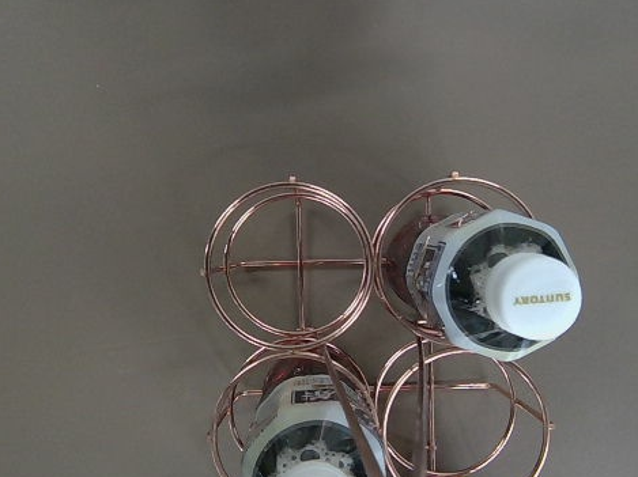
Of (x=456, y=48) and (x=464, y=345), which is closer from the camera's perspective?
(x=464, y=345)

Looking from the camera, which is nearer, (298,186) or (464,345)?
(464,345)

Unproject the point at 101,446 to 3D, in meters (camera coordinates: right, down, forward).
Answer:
(-0.150, 0.144, 0.434)

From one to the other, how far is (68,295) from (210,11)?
0.219 metres

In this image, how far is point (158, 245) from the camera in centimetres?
44.0

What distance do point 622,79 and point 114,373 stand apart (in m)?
0.409

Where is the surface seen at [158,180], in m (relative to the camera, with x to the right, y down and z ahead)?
(-0.110, -0.040, 0.442)

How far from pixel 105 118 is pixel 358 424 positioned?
293 mm

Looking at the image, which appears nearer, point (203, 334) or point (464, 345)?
point (464, 345)

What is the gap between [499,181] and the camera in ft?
1.449

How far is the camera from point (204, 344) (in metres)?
0.437

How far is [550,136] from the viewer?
442 mm

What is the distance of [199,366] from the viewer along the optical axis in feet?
1.433

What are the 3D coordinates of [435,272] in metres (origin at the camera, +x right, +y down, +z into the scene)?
(0.052, 0.015, 0.280)

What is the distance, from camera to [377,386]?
428 millimetres

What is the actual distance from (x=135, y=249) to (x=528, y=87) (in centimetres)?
29.5

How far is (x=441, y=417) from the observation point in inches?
17.11

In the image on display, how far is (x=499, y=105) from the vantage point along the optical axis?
443mm

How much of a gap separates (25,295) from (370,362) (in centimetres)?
24.2

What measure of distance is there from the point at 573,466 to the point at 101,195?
1.245 feet

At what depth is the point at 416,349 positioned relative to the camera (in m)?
0.433
